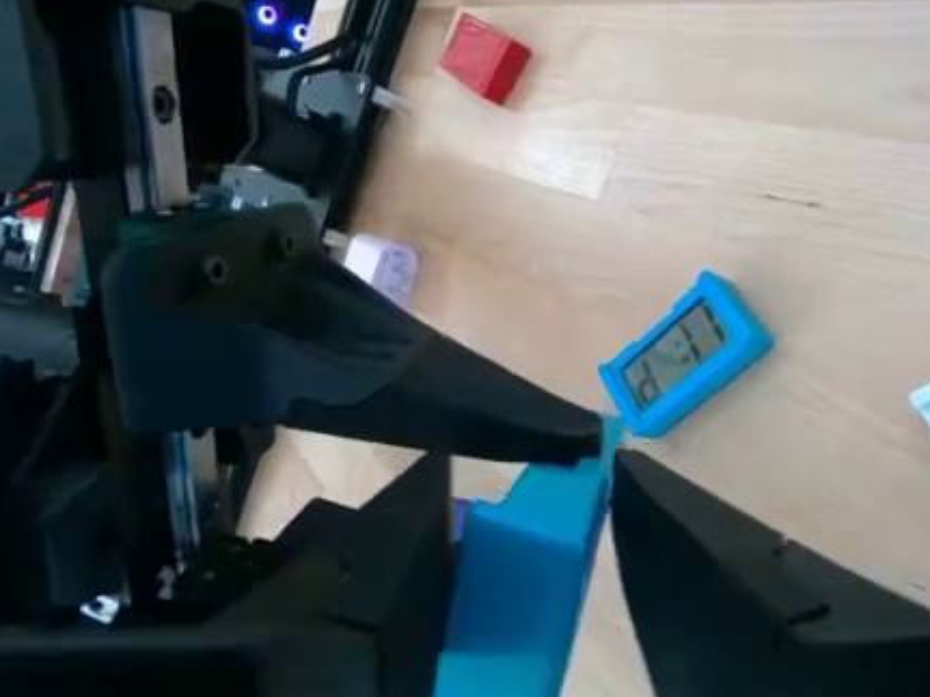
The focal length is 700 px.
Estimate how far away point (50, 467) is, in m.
0.125
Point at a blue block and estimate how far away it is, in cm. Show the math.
Position in the image: (527, 549)
Endpoints: (459, 563), (583, 594)
Span in the image = √((583 - 459)² + (594 - 563)²) = 128 px
Actual span ≈ 1.6 cm
Depth = focal length · actual span / span in the image = 700 · 1.6 / 128 = 8.8 cm
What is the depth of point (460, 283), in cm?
40.6
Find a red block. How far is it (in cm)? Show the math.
Position in the image: (484, 61)
Endpoints: (468, 85), (498, 31)
Span in the image = √((498 - 468)² + (85 - 31)²) = 62 px
Actual span ≈ 3.4 cm
Depth = focal length · actual span / span in the image = 700 · 3.4 / 62 = 38.4 cm
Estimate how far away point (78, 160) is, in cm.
11.4
